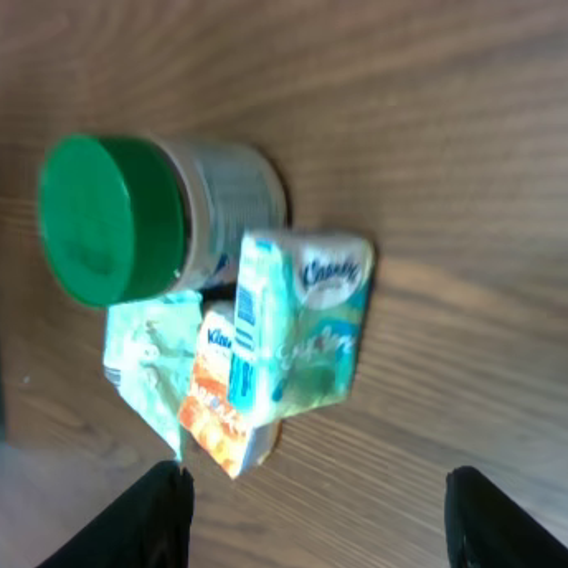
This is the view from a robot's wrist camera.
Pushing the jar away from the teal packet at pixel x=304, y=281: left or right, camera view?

Left

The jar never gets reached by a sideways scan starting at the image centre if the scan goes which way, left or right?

Right

